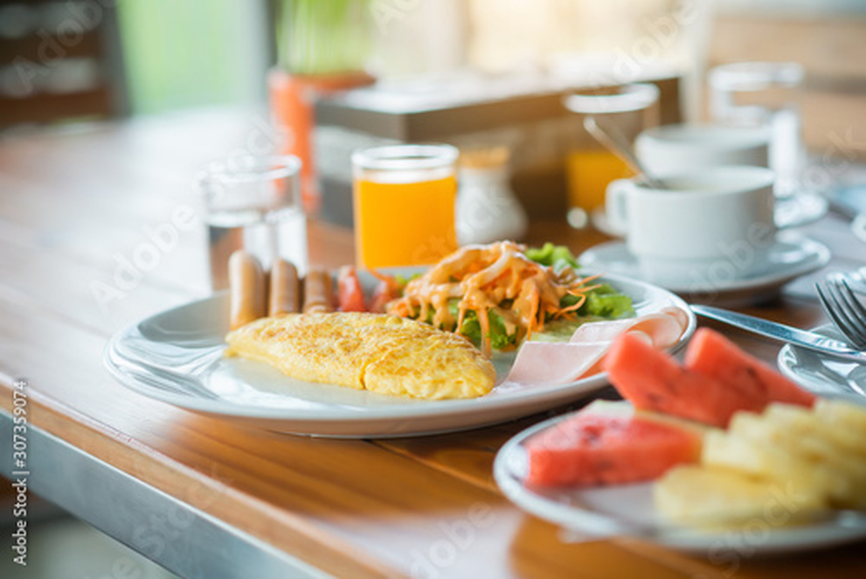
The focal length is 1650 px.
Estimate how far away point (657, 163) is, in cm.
118.5
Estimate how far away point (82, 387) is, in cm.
89.4
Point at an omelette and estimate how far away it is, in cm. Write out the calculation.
Position in the image: (368, 354)
Edges: (229, 333), (492, 371)
Apparent span = √((492 - 229)² + (371 - 333)²) = 266 px
True span ≈ 13.2 cm
Distance from the camera = focal length × true span / apparent span = 1650 × 13.2 / 266 = 81.9 cm
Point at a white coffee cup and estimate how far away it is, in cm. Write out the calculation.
Position in the image: (697, 222)
Edges: (613, 226), (773, 217)
Apparent span = √((773 - 613)² + (226 - 217)²) = 160 px
True span ≈ 9.4 cm
Distance from the camera = focal length × true span / apparent span = 1650 × 9.4 / 160 = 96.9 cm
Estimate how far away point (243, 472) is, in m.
0.757
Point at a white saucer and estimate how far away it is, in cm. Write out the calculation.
Position in the image: (721, 286)
Edges: (581, 264), (828, 260)
Apparent span = √((828 - 581)² + (264 - 260)²) = 247 px
True span ≈ 15.1 cm
Distance from the camera = focal length × true span / apparent span = 1650 × 15.1 / 247 = 100.9 cm
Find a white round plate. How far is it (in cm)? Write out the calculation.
Position in the image: (319, 406)
Edges: (106, 364), (678, 349)
Apparent span = √((678 - 106)² + (364 - 349)²) = 572 px
True span ≈ 28.5 cm
Distance from the camera = focal length × true span / apparent span = 1650 × 28.5 / 572 = 82.2 cm
